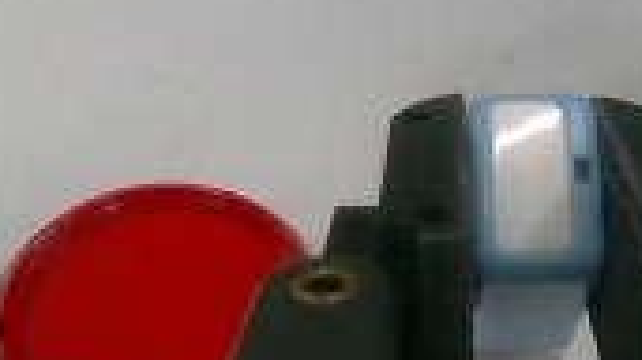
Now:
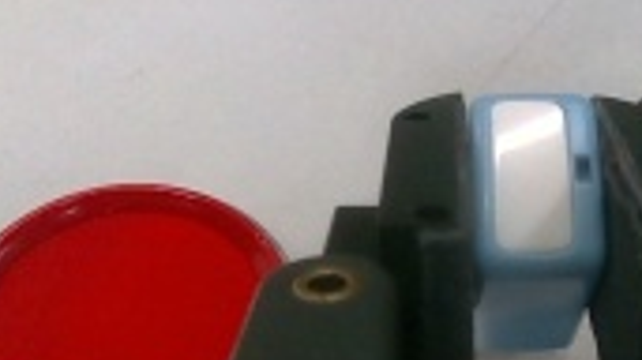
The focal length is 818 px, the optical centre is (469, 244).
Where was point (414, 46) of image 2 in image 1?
[420, 46]
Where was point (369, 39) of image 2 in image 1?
[376, 40]
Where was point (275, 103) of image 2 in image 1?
[290, 103]
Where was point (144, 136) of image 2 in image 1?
[167, 138]
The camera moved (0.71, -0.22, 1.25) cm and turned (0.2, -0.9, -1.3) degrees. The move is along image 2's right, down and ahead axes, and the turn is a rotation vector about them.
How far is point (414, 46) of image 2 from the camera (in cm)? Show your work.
Match in image 1: (420, 46)
Lens distortion: small
With the camera's turn undone = (420, 46) rotated by (-0.2, 0.9, 1.3) degrees = (437, 48)
Parallax in x = 437 − 414 = 23 px
Pixels from centre = 437 − 469 = -32 px
Depth = (focal length × move right − pixels from centre × move ahead) / parallax = (818 × 0.71 − (-32) × 1.25) / 23 = (580.78 − (-40)) / 23 = 620.78 / 23 = 27.0 cm
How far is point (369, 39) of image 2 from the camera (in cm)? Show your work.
Match in image 1: (376, 40)
Lens distortion: small
With the camera's turn undone = (376, 40) rotated by (-0.2, 0.9, 1.3) degrees = (394, 41)
Parallax in x = 394 − 369 = 25 px
Pixels from centre = 394 − 469 = -75 px
Depth = (focal length × move right − pixels from centre × move ahead) / parallax = (818 × 0.71 − (-75) × 1.25) / 25 = (580.78 − (-93.75)) / 25 = 674.53 / 25 = 27.0 cm
